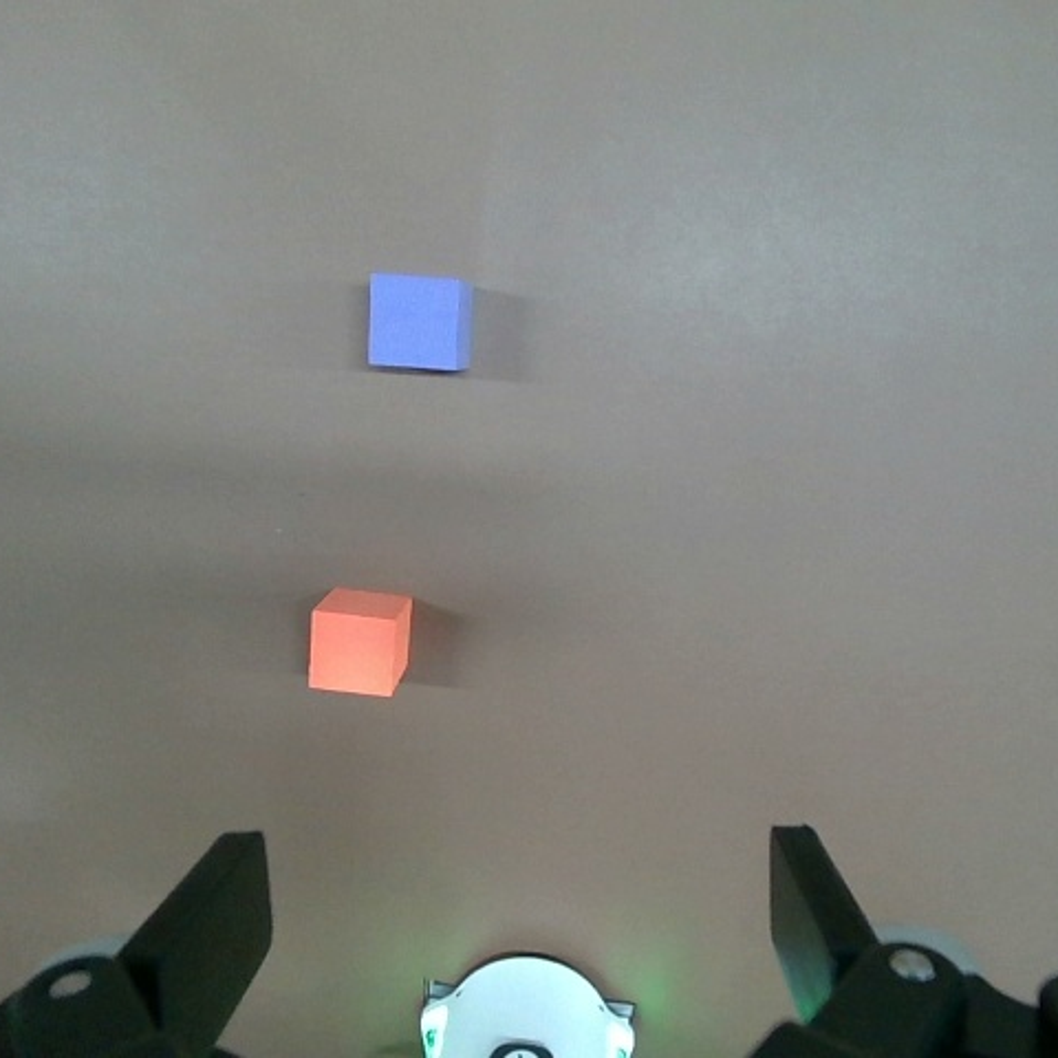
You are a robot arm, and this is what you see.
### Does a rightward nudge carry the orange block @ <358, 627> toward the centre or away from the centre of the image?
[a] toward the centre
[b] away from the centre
a

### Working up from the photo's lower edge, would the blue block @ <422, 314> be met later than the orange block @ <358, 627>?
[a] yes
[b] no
a

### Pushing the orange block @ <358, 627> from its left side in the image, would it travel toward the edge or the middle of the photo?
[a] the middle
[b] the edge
a

